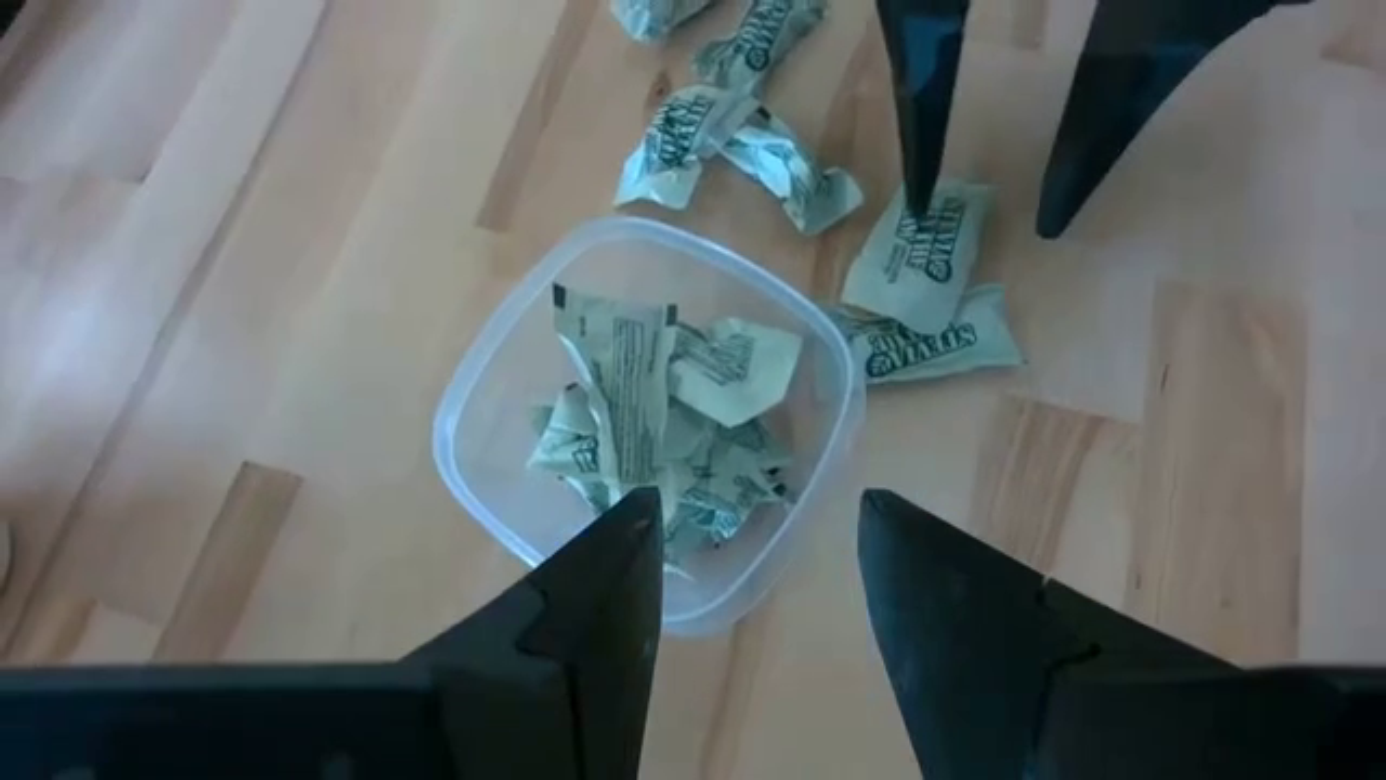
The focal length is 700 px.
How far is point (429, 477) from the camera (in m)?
0.215
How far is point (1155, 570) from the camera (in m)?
0.190
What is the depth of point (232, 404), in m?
0.228
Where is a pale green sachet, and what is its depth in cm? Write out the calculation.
Position in the image: (917, 261)
Endpoints: (873, 228), (974, 267)
Size in pixels = sqrt((974 - 873)**2 + (267 - 228)**2) = 108 px
True size ~ 3.3 cm
Depth = focal length * true size / size in pixels = 700 * 3.3 / 108 = 21.4 cm
